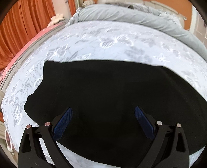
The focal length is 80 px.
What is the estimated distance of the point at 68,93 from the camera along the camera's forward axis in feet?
0.477

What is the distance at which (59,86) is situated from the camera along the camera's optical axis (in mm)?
154

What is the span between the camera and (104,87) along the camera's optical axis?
0.145 m

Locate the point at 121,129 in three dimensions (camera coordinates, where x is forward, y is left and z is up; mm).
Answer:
(108, -28, -71)

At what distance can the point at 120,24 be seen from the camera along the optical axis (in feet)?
1.600

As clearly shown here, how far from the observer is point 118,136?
4.01 inches

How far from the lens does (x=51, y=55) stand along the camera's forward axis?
0.955 feet

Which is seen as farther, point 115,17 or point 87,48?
point 115,17

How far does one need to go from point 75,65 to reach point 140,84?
14.9 centimetres

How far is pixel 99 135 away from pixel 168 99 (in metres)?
0.148

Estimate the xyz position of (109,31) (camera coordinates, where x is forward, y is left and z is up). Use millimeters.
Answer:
(390, -36, 307)

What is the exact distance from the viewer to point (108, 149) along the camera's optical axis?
3.54 inches

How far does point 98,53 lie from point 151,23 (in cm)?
66.0

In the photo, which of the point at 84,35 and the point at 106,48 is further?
the point at 84,35

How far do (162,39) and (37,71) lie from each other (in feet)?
2.280

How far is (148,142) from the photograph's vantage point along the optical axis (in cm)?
9.0

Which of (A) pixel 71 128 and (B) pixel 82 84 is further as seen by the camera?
(B) pixel 82 84
